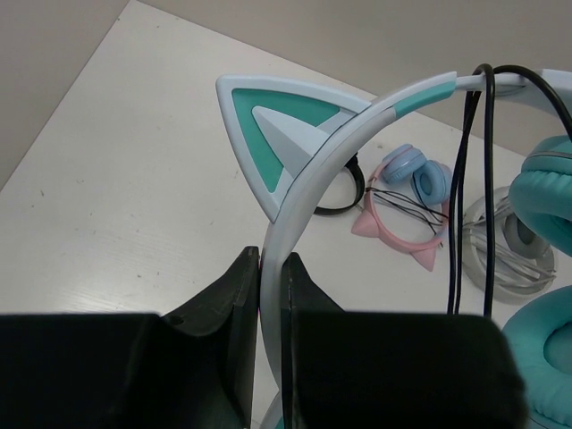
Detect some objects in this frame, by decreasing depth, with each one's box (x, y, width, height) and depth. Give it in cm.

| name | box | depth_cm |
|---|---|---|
| white gray headphones | [463, 187, 93, 114] | 68.1 |
| black headband | [314, 154, 52, 62] | 65.7 |
| pink blue cat-ear headphones | [382, 144, 70, 62] | 65.5 |

